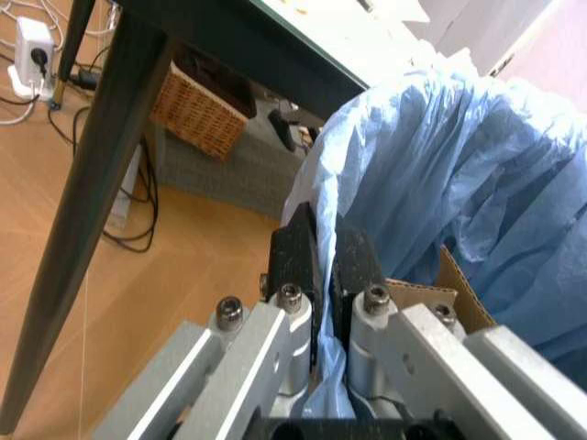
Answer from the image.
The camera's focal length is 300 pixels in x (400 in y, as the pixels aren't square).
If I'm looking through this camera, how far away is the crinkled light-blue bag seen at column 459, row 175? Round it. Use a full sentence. The distance between the lens and the crinkled light-blue bag seen at column 459, row 175 is 0.20 m.
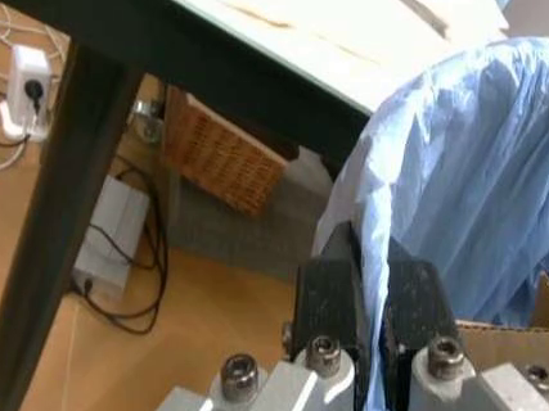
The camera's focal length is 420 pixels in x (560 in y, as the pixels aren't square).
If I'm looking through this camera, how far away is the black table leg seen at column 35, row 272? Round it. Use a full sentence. The distance between the lens and the black table leg seen at column 35, row 272 is 0.38 m.
